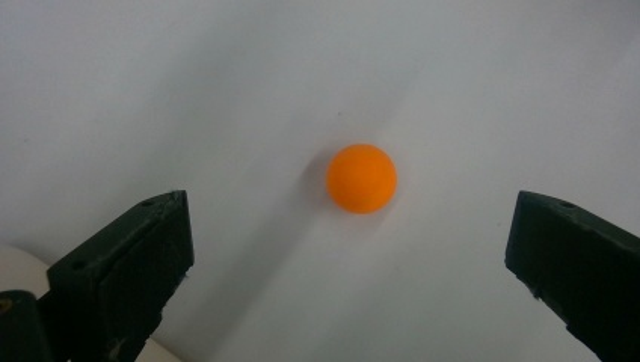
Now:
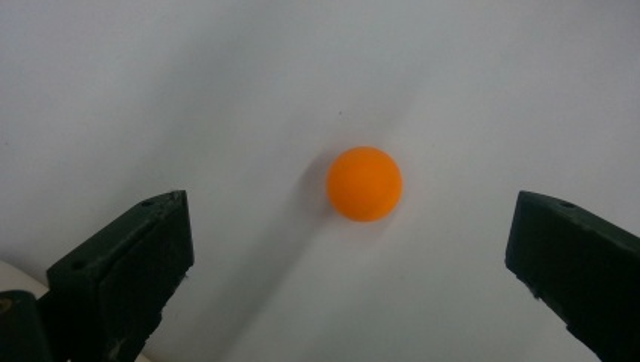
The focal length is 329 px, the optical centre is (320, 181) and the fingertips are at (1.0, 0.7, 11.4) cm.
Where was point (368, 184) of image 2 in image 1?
[365, 178]
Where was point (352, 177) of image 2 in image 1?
[350, 172]
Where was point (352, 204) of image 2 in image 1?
[349, 198]
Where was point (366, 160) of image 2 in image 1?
[363, 156]
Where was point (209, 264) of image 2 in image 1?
[206, 259]
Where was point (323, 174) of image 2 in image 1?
[323, 170]
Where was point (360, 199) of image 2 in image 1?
[357, 193]
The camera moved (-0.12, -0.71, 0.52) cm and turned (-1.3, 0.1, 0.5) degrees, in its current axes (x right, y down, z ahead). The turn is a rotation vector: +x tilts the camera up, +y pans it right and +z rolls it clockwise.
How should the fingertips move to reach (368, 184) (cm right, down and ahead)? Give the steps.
In image 1: (365, 178)
Lens distortion: small
Without the rotation = (365, 178) rotated by (1.3, -0.1, -0.5) degrees = (364, 170)
Parallax in y = 170 − 184 = -14 px
Pixels from centre = 170 − 181 = -11 px
Depth = (focal length × move down − pixels from centre × move ahead) ÷ parallax = (329 × (-0.71) − (-11) × 0.52) ÷ (-14) = (-233.59 − (-5.72)) ÷ (-14) = -227.87 ÷ (-14) = 16.3 cm
Right of the camera = (x − centre x) × depth ÷ focal length = (368 − 320) × 16.3 ÷ 329 = 2.4 cm
Down from the camera = (y − centre y) × depth ÷ focal length = (184 − 181) × 16.3 ÷ 329 = 0.1 cm
From the fingertips = (right, down, depth) − fingertips = (2.4, 0.1, 16.3) − (1.0, 0.7, 11.4) = (1.4, -0.6, 4.9) cm
If I closed now, would that point be between the fingertips? no
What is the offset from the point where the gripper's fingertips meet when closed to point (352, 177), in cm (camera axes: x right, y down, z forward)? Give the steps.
In image 1: (350, 172)
Lens distortion: small
Without the rotation = (350, 172) rotated by (1.3, -0.1, -0.5) degrees = (349, 164)
Parallax in y = 164 − 177 = -13 px
Pixels from centre = 164 − 181 = -17 px
Depth = (focal length × move down − pixels from centre × move ahead) ÷ parallax = (329 × (-0.71) − (-17) × 0.52) ÷ (-13) = (-233.59 − (-8.84)) ÷ (-13) = -224.75 ÷ (-13) = 17.3 cm
Right of the camera = (x − centre x) × depth ÷ focal length = (352 − 320) × 17.3 ÷ 329 = 1.7 cm
Down from the camera = (y − centre y) × depth ÷ focal length = (177 − 181) × 17.3 ÷ 329 = -0.2 cm
From the fingertips = (right, down, depth) − fingertips = (1.7, -0.2, 17.3) − (1.0, 0.7, 11.4) = (0.7, -0.9, 5.9) cm
If I closed now, would that point be between the fingertips? no
